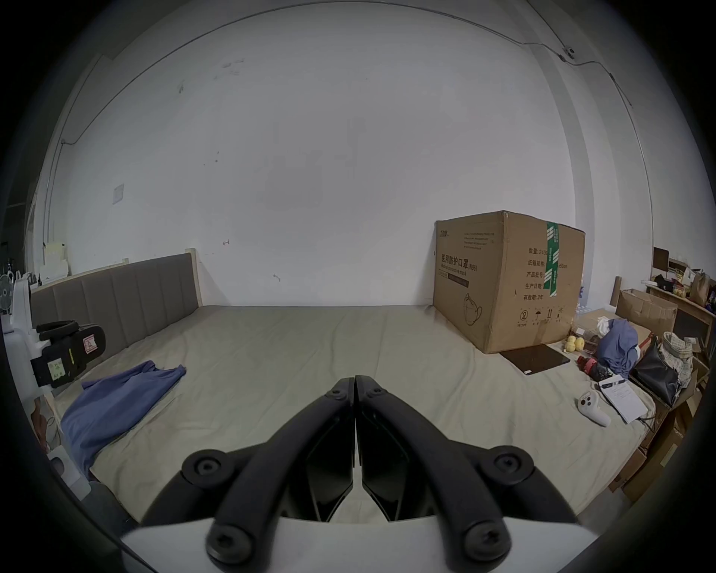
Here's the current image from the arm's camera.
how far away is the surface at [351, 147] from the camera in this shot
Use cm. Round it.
That's 102 centimetres.
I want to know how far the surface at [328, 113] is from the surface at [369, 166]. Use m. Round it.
0.42 metres or so.
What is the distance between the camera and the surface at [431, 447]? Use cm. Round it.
Close to 5 centimetres.
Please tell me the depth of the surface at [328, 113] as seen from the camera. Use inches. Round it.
The surface at [328, 113] sits about 38 inches away.
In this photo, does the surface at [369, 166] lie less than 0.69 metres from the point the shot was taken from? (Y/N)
N
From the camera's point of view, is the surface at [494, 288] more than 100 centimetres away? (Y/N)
N
